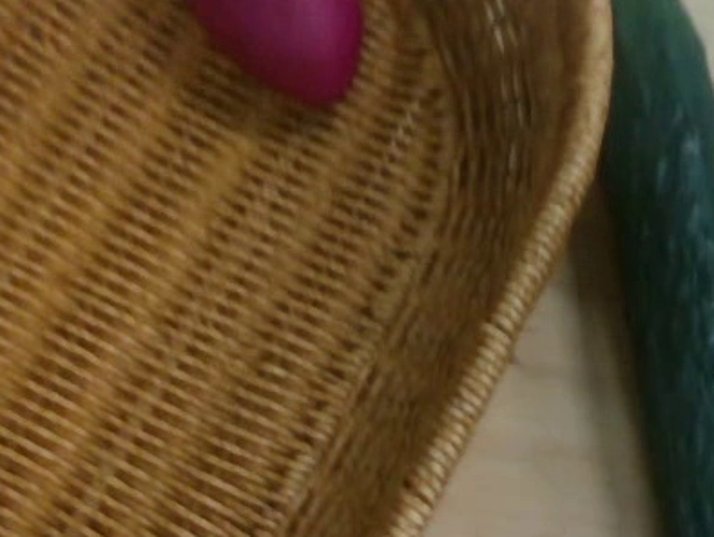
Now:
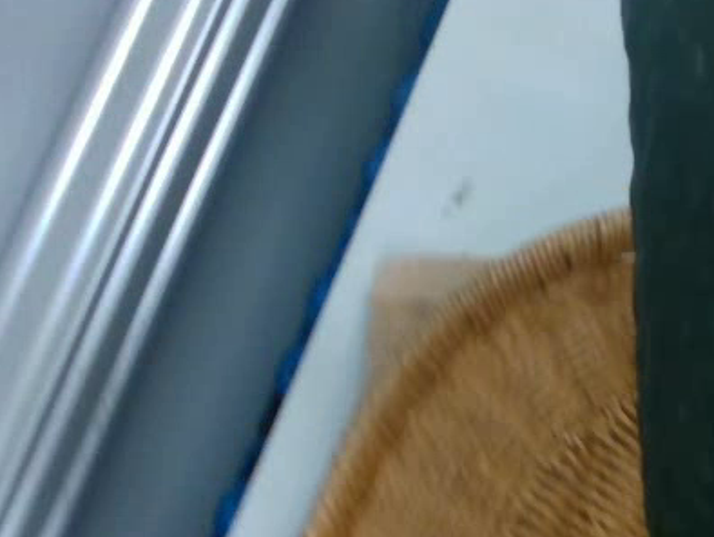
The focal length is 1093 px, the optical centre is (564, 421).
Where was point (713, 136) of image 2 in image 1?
moved
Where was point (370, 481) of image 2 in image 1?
out of view
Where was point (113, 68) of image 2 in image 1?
out of view
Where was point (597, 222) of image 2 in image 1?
out of view
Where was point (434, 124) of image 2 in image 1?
out of view
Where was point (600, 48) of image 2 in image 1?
out of view
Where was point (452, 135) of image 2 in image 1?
out of view
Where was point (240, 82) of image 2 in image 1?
out of view
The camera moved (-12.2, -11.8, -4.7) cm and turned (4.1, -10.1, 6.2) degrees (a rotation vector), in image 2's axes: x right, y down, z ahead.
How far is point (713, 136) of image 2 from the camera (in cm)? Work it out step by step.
In image 1: it moved, so can't triangulate
Estimated depth: about 14.0 cm
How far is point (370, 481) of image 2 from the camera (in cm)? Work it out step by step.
In image 1: out of view, so can't triangulate
Estimated depth: about 40.5 cm
